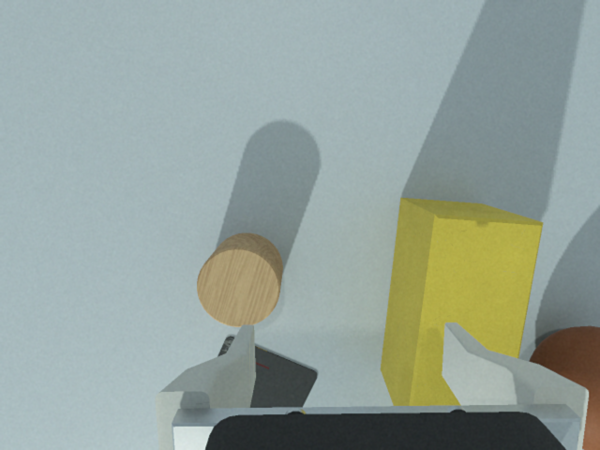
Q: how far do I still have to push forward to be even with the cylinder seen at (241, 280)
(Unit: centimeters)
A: 4.9 cm.
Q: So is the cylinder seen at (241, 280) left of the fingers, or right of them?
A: Left, as far as I can tell.
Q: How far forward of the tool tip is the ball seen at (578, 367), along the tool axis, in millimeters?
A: Roughly 41 mm.
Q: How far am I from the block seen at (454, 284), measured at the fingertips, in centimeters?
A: I'd put it at 5.2 cm.
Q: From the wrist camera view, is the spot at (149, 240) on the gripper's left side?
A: yes
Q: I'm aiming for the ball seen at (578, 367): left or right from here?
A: Confirmed: right.
